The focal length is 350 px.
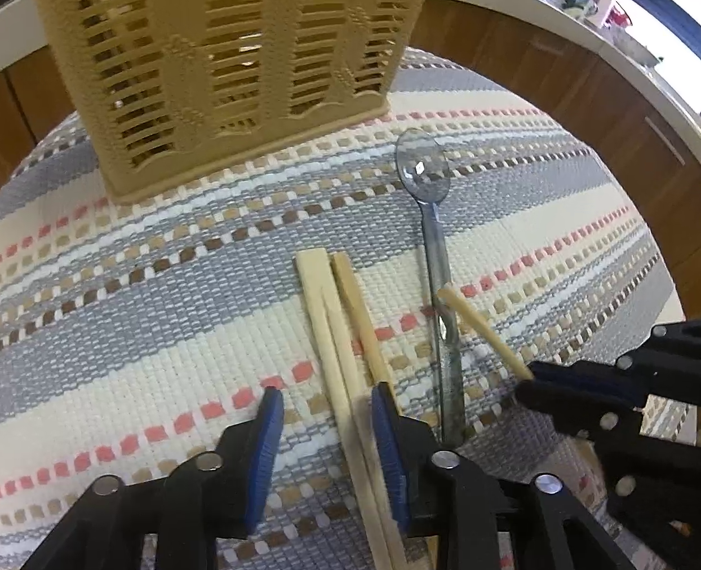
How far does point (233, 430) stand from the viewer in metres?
0.091

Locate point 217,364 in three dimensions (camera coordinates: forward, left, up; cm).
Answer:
(12.6, 5.2, -3.1)

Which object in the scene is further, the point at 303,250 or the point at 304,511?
the point at 303,250

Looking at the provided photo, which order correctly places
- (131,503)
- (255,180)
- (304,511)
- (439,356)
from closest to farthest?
(131,503), (304,511), (439,356), (255,180)

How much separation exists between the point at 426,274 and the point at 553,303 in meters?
0.083

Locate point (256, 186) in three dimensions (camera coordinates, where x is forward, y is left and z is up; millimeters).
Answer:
(167, 47, 51)

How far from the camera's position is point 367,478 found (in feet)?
0.383

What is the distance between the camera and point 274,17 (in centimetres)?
10.9

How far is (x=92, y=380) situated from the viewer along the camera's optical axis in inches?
4.35

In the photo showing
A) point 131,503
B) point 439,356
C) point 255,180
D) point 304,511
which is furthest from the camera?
point 255,180

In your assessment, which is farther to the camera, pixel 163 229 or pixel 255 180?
pixel 255 180

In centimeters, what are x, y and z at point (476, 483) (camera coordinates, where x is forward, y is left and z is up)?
(6.6, -3.0, -4.5)

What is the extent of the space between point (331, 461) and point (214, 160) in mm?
153

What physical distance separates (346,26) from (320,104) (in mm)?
50

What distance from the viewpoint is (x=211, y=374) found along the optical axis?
0.407ft

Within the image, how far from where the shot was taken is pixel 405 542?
0.108 metres

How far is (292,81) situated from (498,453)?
0.199 metres

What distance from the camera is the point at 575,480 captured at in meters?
0.132

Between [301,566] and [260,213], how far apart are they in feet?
0.510

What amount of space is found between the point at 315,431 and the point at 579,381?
0.110 meters

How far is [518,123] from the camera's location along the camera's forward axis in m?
0.258

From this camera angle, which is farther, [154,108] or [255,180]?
[255,180]

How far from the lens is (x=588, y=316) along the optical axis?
0.590ft
